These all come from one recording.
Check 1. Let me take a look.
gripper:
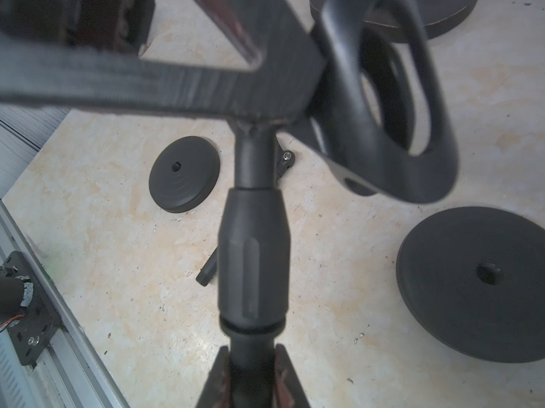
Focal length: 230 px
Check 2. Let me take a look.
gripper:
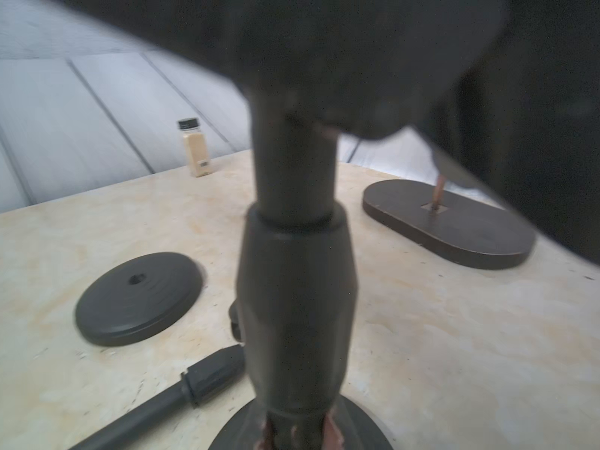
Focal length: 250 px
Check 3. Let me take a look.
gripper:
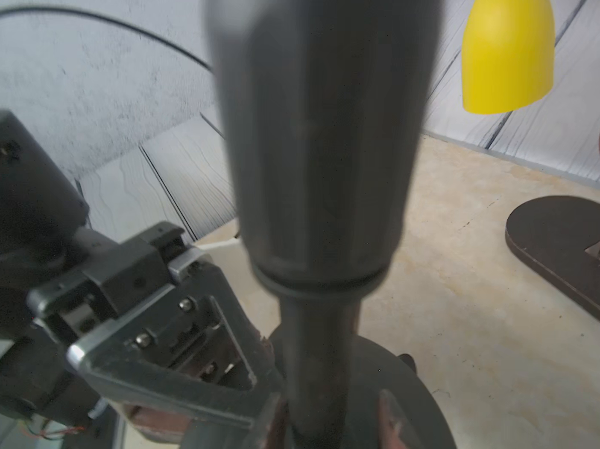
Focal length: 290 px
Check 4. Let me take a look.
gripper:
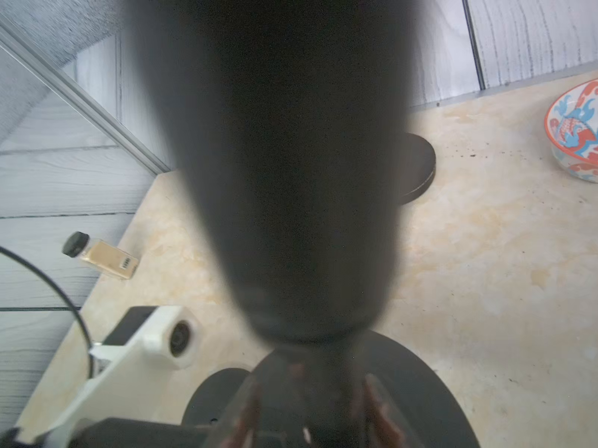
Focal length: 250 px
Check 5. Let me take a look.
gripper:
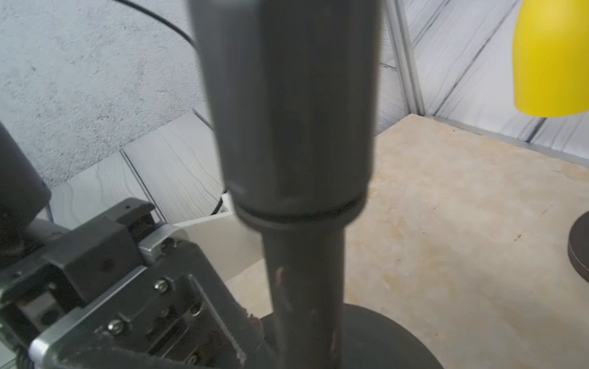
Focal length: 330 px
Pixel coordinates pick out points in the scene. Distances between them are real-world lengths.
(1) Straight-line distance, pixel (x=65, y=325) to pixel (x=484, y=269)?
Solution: about 0.389 meters
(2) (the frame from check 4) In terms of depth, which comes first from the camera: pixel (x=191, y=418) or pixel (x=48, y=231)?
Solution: pixel (x=191, y=418)
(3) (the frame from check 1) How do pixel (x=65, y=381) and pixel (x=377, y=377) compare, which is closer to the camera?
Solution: pixel (x=377, y=377)
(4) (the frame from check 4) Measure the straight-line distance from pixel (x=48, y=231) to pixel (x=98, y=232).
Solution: about 0.083 meters
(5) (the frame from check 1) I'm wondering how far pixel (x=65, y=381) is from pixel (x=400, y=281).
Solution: about 0.410 meters
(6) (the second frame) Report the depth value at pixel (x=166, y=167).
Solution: about 0.633 meters
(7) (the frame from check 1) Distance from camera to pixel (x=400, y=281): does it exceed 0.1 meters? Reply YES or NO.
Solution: YES
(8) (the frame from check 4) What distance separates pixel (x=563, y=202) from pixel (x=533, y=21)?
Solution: about 0.242 meters
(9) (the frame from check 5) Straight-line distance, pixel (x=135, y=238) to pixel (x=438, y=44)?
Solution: about 0.628 meters
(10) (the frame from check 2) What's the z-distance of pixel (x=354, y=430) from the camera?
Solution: about 0.066 meters
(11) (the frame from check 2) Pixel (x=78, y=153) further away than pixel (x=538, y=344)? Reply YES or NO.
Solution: YES
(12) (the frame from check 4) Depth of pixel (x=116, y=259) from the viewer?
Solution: about 0.486 meters
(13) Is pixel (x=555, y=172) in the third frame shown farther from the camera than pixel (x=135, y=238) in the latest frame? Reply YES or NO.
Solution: YES
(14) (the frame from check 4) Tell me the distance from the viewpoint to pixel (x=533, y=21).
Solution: about 0.331 meters
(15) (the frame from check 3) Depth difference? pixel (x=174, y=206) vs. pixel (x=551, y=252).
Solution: about 0.364 meters
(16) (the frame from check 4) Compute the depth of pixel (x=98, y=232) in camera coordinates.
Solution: about 0.584 meters
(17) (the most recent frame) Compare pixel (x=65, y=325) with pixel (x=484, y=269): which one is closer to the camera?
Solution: pixel (x=65, y=325)
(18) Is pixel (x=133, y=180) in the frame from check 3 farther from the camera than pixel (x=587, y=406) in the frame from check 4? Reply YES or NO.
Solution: YES
